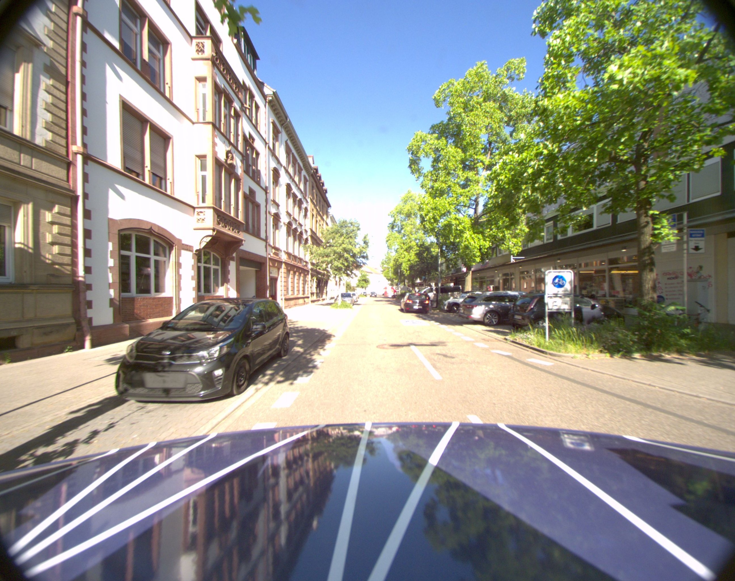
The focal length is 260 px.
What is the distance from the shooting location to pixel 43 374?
5.21m

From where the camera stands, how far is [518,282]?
951 inches

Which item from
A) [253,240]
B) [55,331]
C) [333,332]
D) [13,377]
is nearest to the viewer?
[13,377]

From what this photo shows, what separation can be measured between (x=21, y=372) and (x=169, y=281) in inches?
201

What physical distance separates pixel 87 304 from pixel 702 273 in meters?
21.7

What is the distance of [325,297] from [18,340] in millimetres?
35159

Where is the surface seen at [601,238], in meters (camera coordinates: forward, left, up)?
(15.38, -13.87, 3.26)

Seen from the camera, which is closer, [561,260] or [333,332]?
[333,332]

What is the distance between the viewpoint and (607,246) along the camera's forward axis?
1257 centimetres

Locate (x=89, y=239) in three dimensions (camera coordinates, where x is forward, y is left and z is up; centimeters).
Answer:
(701, 760, 147)

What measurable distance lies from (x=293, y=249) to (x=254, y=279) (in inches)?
265

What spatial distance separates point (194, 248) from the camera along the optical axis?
1094cm

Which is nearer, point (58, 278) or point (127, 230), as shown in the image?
point (58, 278)

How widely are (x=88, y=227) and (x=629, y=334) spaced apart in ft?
48.0

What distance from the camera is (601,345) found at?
254 inches

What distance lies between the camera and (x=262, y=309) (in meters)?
5.61

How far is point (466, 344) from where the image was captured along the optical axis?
816 cm

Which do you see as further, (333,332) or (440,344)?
(333,332)

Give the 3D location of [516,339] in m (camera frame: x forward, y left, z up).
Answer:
(7.98, -4.56, -1.41)

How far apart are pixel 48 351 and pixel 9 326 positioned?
2.88 feet

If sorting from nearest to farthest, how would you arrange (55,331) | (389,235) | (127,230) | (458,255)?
1. (55,331)
2. (127,230)
3. (458,255)
4. (389,235)

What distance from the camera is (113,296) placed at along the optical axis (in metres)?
7.65

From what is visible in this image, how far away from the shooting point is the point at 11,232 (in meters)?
5.57
